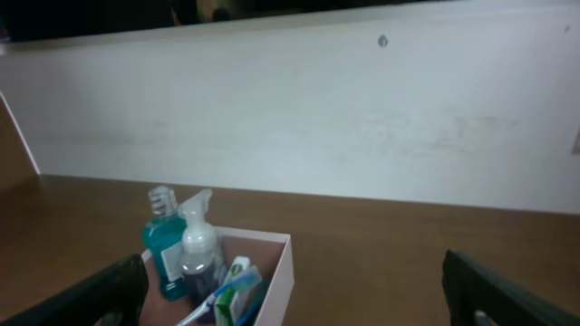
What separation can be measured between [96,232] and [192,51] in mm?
440

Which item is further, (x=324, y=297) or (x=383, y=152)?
(x=383, y=152)

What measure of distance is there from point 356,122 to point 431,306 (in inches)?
14.14

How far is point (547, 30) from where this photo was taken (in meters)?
0.472

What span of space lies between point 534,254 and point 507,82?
0.295 metres

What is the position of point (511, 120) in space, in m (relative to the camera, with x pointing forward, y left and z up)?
(0.539, -0.415, 0.077)

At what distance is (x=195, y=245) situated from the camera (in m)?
0.375

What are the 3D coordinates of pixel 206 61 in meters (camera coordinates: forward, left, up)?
(0.647, 0.179, 0.224)

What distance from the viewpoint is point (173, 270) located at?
42.0 centimetres

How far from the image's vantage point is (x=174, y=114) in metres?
0.723

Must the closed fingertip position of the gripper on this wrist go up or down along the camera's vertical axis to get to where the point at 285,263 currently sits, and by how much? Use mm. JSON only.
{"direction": "down", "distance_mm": 102}

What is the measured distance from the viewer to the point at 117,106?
757 millimetres

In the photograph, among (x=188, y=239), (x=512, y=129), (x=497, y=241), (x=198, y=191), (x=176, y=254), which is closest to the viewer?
(x=188, y=239)

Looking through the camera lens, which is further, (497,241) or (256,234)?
(497,241)

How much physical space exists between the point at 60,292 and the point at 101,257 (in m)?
0.081

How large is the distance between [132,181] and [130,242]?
30.7cm

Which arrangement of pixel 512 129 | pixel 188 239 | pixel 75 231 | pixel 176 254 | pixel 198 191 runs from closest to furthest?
pixel 188 239 < pixel 176 254 < pixel 512 129 < pixel 75 231 < pixel 198 191

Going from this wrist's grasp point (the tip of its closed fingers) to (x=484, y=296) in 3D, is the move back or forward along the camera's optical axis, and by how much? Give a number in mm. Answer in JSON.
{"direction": "back", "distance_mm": 21}

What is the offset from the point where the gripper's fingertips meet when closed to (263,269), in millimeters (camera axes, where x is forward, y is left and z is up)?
(360, 37, -131)

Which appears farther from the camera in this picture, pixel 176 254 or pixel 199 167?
pixel 199 167

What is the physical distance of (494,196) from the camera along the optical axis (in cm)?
60.2

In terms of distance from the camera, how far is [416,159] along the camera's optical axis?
0.615 metres

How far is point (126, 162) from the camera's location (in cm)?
82.6

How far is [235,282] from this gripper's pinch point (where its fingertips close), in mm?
313

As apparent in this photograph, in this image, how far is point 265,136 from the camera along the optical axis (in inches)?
26.94

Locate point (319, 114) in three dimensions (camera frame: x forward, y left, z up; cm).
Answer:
(63.0, -6.9, 10.2)

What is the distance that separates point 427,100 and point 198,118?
0.508 m
